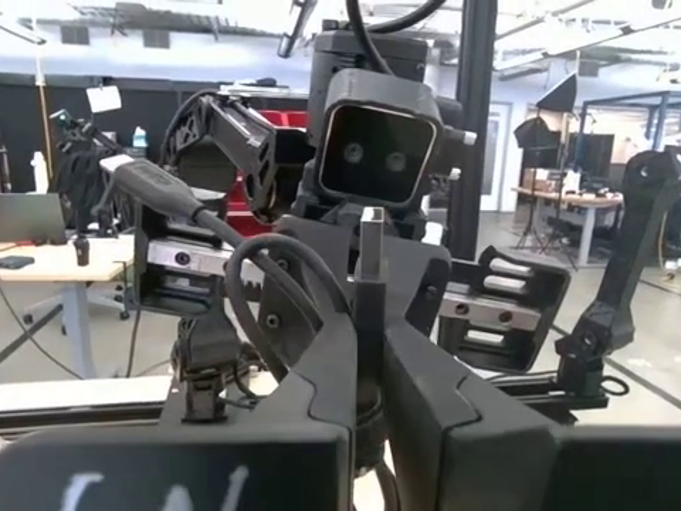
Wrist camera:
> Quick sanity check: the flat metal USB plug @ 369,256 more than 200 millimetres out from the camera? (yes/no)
no
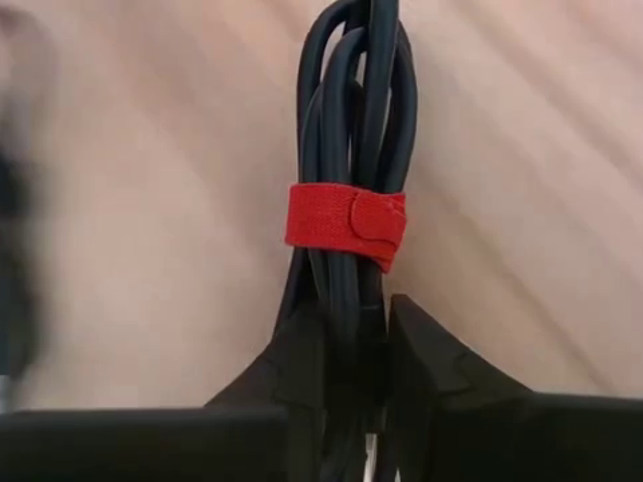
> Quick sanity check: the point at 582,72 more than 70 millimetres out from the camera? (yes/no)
yes
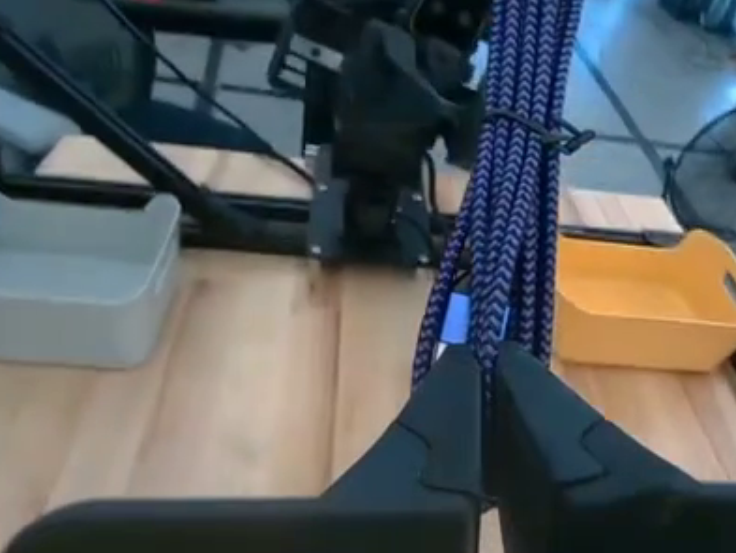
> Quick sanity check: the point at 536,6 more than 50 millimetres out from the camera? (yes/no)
yes
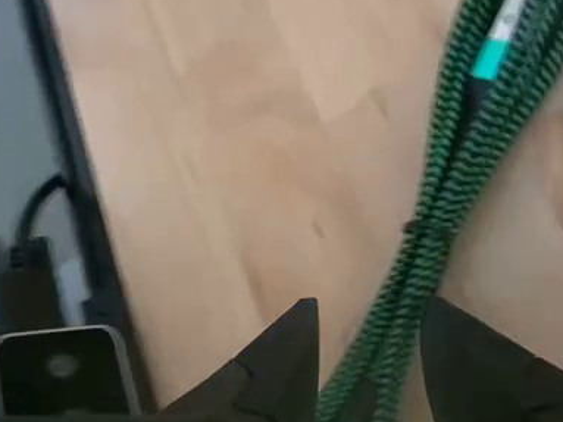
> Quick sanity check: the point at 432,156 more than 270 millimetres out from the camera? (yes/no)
no
